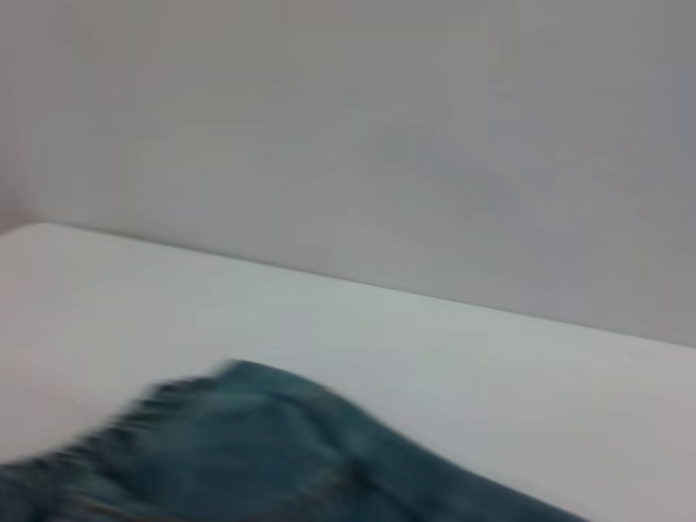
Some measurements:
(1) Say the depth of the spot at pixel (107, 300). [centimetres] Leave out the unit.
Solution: 50.1
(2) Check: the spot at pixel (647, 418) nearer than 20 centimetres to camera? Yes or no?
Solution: No
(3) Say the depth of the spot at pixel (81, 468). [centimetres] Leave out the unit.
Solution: 32.6
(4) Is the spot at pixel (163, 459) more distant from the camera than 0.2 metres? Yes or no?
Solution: Yes
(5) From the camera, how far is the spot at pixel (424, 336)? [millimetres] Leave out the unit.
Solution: 404
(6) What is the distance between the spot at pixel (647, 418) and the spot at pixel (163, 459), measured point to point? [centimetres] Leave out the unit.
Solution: 23.3
